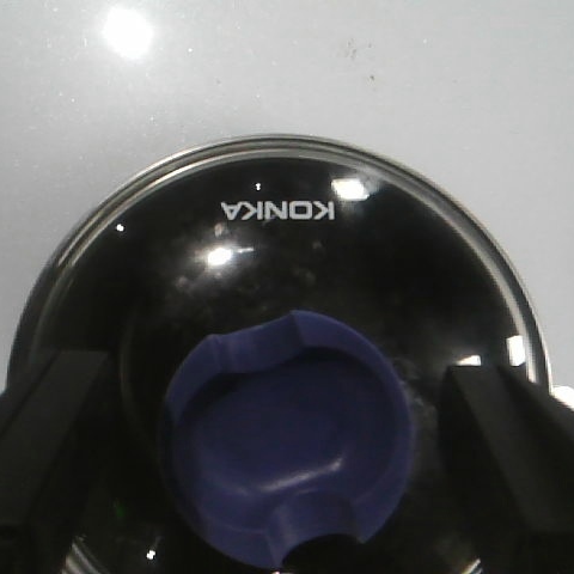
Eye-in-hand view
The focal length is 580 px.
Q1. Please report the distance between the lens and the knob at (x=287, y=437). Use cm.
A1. 14.6

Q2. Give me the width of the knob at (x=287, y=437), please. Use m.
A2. 0.060

